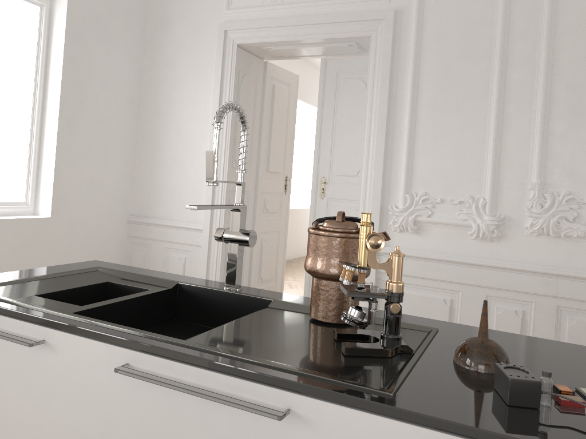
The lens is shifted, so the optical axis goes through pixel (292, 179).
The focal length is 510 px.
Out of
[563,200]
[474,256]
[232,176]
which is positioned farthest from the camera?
[232,176]

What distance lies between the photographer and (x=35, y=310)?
3.92 feet

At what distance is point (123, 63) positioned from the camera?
4.63 m

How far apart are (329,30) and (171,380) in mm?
3489

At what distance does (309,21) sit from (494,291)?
2.47 meters

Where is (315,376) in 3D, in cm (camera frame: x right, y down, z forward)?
(4, 35, 90)

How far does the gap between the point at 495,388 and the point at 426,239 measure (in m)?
2.82

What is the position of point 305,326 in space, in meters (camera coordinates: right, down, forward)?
(0.03, 0.36, 1.25)

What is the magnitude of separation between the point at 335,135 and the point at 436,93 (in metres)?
1.15

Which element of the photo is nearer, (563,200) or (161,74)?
(563,200)

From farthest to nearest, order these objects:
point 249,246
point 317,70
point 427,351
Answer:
point 317,70 → point 249,246 → point 427,351

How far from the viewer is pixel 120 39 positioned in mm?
4579

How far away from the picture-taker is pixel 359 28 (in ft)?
12.9

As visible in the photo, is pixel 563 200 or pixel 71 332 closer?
pixel 71 332

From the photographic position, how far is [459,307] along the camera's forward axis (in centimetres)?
355

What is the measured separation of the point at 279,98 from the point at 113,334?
424cm

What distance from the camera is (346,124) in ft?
14.9

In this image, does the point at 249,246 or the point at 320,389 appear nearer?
the point at 320,389

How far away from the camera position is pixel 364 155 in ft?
12.7

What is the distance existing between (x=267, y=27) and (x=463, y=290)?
8.48ft

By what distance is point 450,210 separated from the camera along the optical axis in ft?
11.8

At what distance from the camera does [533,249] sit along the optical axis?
337 centimetres

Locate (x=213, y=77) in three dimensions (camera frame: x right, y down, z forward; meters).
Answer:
(-0.70, -0.90, 4.50)
